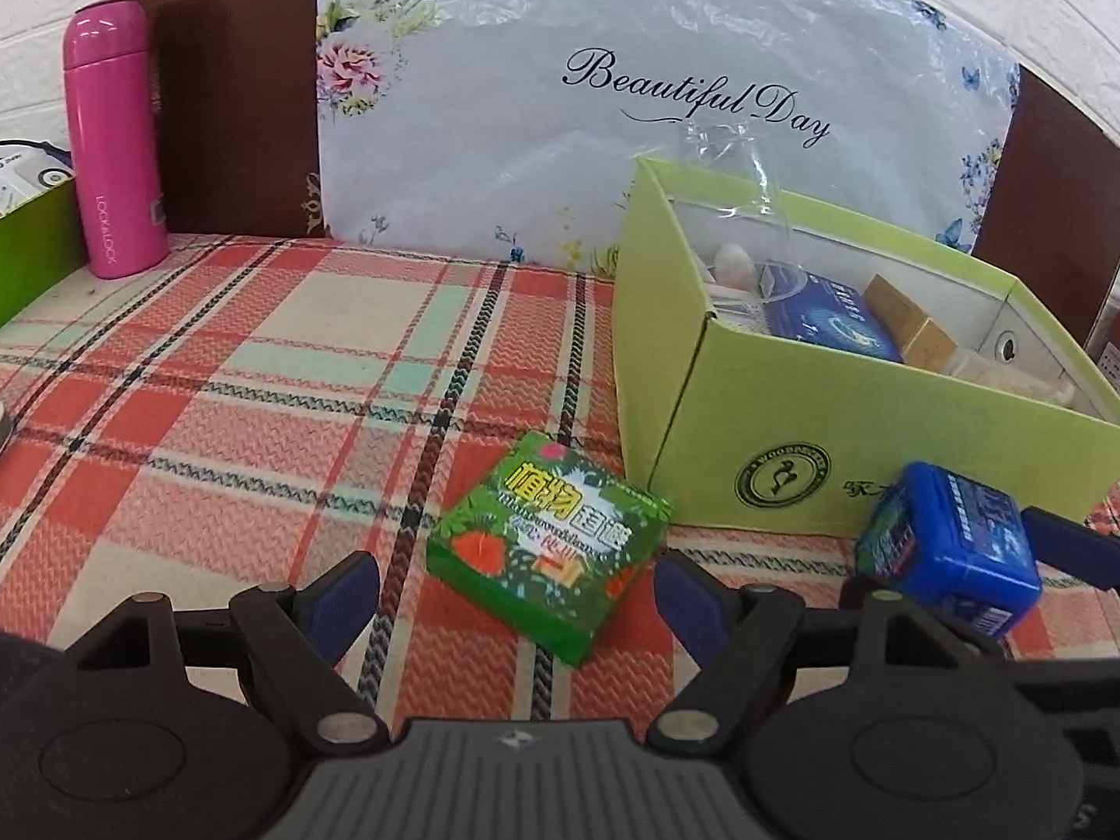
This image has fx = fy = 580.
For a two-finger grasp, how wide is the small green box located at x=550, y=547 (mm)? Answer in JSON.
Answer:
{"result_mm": 59}
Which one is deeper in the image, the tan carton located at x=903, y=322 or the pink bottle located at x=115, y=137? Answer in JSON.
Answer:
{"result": "pink bottle"}
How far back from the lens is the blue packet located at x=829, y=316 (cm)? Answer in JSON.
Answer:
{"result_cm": 22.4}
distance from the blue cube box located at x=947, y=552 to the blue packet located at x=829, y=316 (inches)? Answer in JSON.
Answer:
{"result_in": 4.8}
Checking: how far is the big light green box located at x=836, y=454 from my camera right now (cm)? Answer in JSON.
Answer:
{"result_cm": 17.8}
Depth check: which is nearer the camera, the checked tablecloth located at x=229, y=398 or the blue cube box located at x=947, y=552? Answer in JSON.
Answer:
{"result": "blue cube box"}
